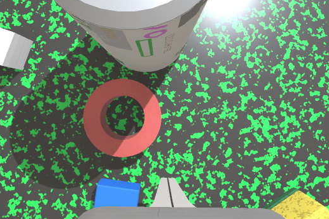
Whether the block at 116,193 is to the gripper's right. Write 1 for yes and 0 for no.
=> 0
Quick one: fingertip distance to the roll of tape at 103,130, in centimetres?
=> 5.8 cm.
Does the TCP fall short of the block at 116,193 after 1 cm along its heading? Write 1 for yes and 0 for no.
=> 1
